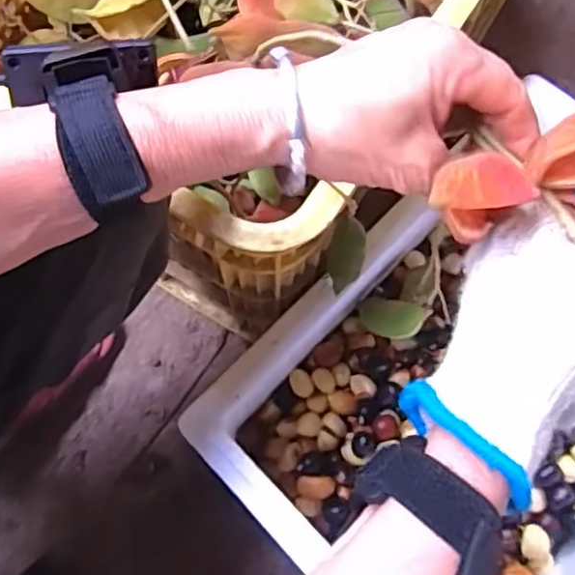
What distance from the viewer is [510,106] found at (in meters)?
0.27

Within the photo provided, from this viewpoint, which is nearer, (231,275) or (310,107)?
(310,107)

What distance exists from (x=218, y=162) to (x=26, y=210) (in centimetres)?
8.0

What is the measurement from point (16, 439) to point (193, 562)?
208mm

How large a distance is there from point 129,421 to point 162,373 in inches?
2.19

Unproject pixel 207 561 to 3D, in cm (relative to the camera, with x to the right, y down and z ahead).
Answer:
(-7.3, 24.1, 61.2)

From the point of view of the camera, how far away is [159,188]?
274 millimetres

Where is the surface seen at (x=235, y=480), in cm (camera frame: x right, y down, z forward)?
(-3.9, 13.6, 48.6)

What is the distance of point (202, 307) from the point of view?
679 mm

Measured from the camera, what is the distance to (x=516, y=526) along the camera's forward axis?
0.24 meters

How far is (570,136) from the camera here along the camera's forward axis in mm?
258

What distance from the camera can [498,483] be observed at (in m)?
0.25

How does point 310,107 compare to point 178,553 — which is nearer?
point 310,107

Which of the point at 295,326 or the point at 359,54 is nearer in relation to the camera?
the point at 359,54

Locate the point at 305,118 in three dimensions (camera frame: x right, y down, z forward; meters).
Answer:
(0.007, -0.068, 0.255)

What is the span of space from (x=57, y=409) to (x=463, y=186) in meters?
0.54

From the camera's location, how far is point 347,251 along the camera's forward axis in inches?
18.41

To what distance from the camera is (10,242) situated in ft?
0.87

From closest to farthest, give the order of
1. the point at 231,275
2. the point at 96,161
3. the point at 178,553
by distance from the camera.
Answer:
the point at 96,161 → the point at 231,275 → the point at 178,553

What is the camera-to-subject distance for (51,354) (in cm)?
35.1

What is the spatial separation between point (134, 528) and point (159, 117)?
1.594 ft

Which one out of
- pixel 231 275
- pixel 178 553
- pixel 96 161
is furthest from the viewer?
pixel 178 553

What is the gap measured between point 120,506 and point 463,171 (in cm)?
51.1
